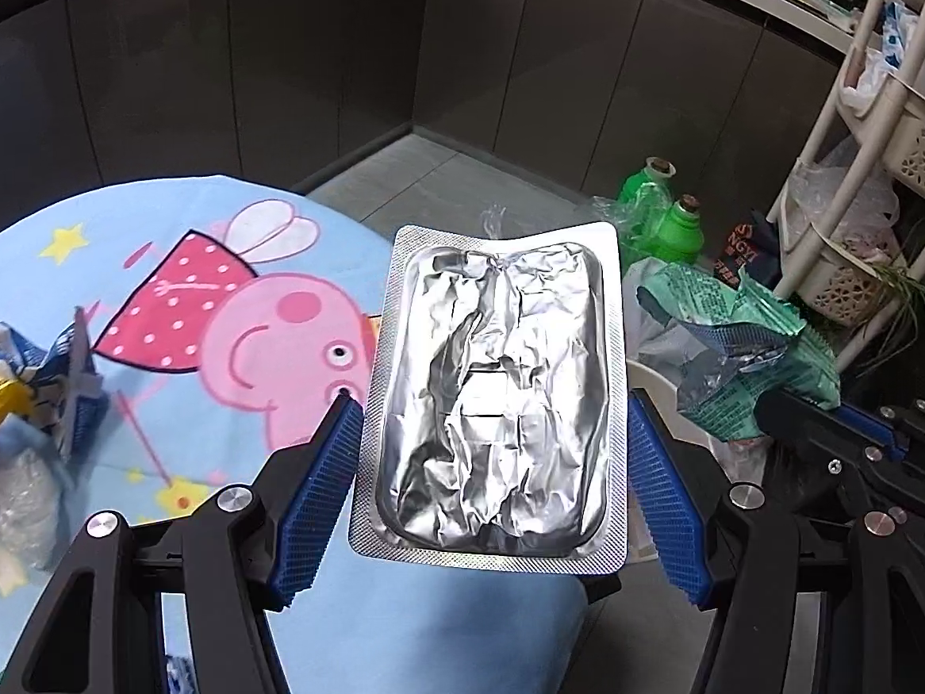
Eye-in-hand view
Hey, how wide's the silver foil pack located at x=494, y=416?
~6.4 cm
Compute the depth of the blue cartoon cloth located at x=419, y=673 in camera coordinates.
~16.2 cm
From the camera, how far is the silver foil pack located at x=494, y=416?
~11.2 cm
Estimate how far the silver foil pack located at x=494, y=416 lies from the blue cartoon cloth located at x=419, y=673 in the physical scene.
~15.2 cm
